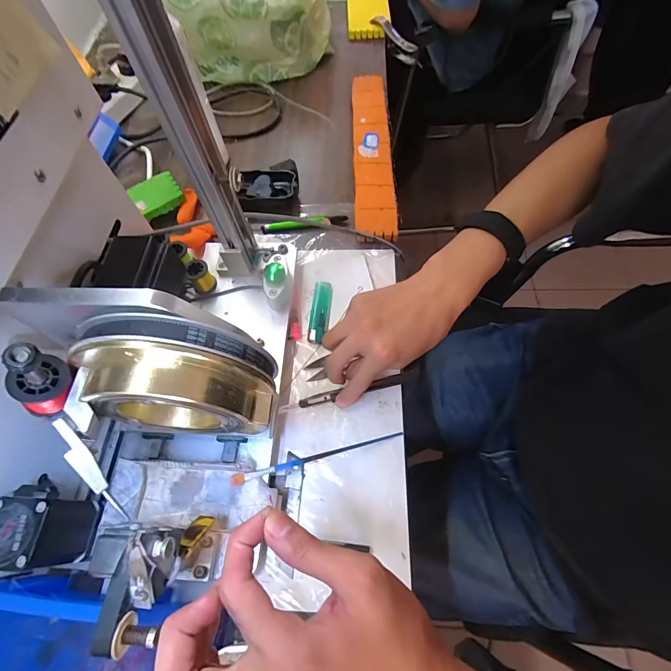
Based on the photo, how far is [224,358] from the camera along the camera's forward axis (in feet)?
0.64

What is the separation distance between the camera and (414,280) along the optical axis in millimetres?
332

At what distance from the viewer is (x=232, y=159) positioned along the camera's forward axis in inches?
22.38

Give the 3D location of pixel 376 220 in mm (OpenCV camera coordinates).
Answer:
(54, -149, 466)

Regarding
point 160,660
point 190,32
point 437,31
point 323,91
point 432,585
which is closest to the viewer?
point 160,660

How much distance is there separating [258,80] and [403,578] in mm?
746

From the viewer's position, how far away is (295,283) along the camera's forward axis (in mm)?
446

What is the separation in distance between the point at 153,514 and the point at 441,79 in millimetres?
1033

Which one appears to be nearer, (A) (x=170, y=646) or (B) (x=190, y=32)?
(A) (x=170, y=646)

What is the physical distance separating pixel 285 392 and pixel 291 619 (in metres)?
0.23

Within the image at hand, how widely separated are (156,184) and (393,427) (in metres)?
0.45

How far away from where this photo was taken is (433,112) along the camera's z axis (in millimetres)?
940

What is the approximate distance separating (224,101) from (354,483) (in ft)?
2.06

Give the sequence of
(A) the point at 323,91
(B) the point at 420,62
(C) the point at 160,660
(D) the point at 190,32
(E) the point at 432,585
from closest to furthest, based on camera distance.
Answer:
1. (C) the point at 160,660
2. (E) the point at 432,585
3. (D) the point at 190,32
4. (A) the point at 323,91
5. (B) the point at 420,62

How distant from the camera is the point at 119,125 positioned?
1.864 feet

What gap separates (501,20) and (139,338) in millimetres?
943

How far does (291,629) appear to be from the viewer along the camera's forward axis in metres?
0.17

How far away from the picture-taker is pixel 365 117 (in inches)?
21.80

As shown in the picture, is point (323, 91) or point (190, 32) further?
point (323, 91)

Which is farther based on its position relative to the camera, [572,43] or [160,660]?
[572,43]

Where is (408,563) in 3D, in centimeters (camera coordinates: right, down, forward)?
(6.3, 19.6, 30.9)

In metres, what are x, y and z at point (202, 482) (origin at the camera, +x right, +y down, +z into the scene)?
(-0.120, 0.133, 0.326)

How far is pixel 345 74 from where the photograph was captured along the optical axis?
26.22 inches
